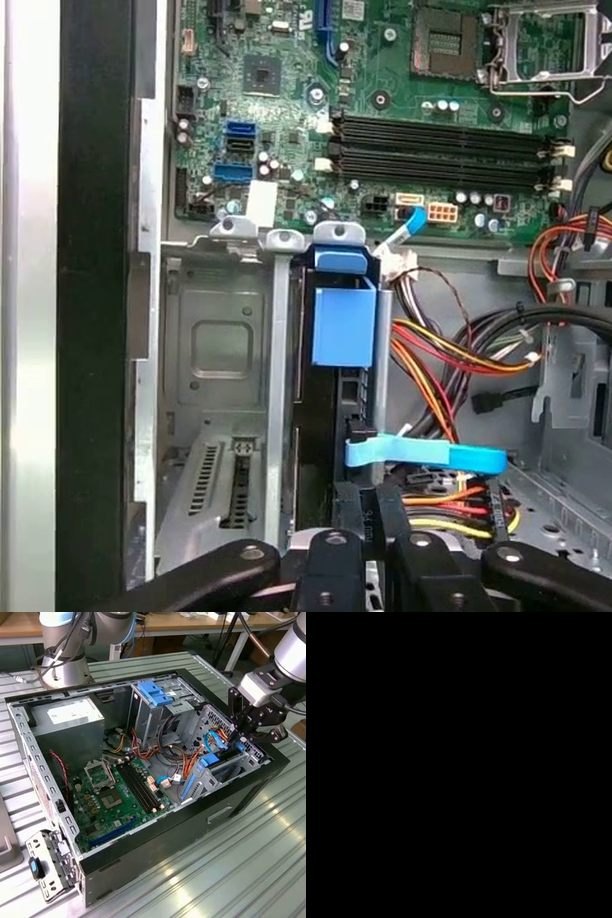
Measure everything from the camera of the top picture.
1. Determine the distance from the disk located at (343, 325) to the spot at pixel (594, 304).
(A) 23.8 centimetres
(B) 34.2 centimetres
A
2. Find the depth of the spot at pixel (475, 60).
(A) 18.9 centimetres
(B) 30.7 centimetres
B
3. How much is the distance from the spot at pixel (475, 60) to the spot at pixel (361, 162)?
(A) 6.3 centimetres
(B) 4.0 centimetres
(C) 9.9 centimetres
C
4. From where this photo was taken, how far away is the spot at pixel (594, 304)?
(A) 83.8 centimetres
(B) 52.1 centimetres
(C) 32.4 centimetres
C
